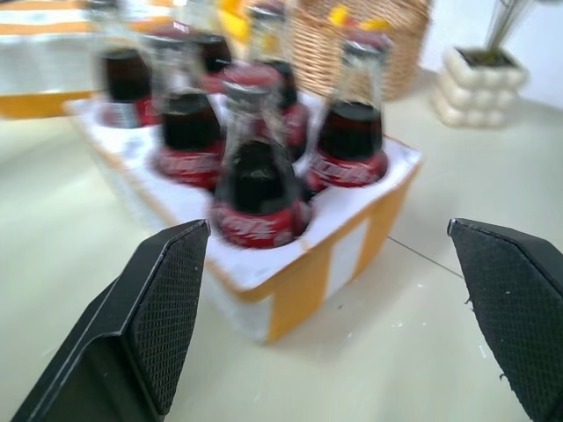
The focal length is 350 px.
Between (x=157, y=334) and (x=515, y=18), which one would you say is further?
(x=515, y=18)

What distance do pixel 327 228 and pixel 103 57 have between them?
213mm

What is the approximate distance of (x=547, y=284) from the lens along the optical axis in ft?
0.21

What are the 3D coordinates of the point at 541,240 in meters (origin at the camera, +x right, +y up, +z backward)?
(0.058, -0.007, -0.076)

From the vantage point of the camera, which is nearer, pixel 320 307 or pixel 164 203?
pixel 164 203

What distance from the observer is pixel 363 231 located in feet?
0.81

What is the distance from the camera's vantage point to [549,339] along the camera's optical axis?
64 millimetres

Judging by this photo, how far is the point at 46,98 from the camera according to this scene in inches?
17.59

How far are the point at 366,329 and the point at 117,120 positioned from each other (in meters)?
0.26

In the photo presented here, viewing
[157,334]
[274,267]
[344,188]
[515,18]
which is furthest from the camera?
[515,18]

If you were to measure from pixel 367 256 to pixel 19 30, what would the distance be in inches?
18.85

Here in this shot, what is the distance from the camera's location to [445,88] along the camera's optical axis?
474 millimetres

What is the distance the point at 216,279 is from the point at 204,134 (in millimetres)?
98

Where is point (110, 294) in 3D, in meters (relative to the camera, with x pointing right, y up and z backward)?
(-0.031, -0.015, -0.063)

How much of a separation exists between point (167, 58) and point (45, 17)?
382 mm

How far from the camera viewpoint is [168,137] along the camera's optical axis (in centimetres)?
23.1

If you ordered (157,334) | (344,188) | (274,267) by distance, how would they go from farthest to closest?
(344,188) > (274,267) > (157,334)

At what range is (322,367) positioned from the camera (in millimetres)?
247

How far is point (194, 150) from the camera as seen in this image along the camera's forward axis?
23.5 centimetres

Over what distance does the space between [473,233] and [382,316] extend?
206 mm

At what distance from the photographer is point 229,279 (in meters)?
0.18

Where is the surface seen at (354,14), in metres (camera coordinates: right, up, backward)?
(0.126, 0.333, -0.586)
